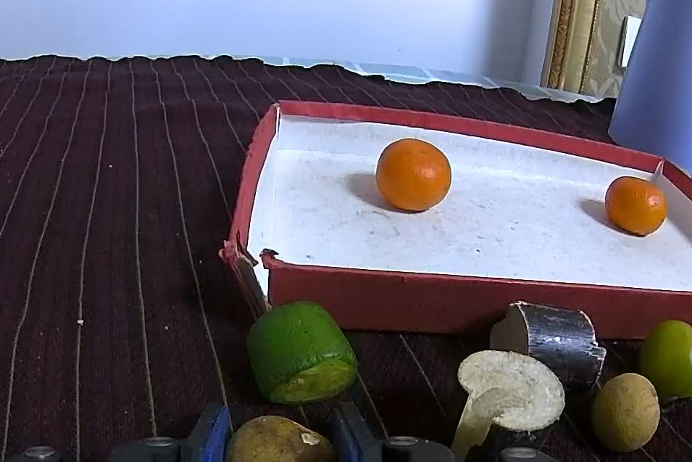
Is the pixel column number of the dark ribbed cloth at (5,276) lower than that of the image's centre column?
=> yes
Suppose the cut lime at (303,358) is to be moved into the blue electric kettle's column of the photo. Is the needed shift toward the left?
=> no
If you ran a tape measure from the lens to each object, which of the blue electric kettle or the cut lime would give the larger reading?
=> the blue electric kettle
First claim: the cut lime is not nearer the camera than the blue electric kettle. Second claim: the blue electric kettle is not nearer the camera than the cut lime. Which is accurate, the first claim or the second claim?
=> the second claim
If a level laser beam moves downward across the image from its top, which of the blue electric kettle or the cut lime does it cross first?
=> the blue electric kettle
In image terms, which way, right or left, should the gripper shift to go from the cut lime over to the blue electric kettle?
=> right
